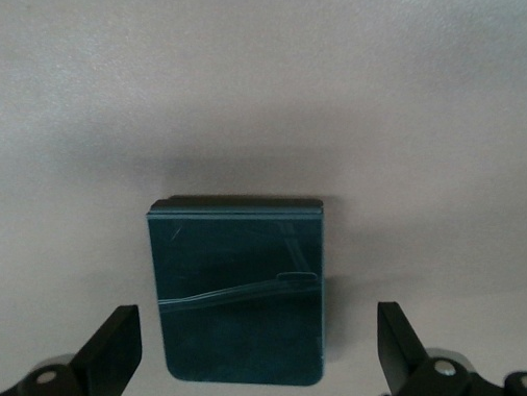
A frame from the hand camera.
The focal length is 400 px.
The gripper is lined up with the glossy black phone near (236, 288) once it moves 8 mm left and 13 mm up.
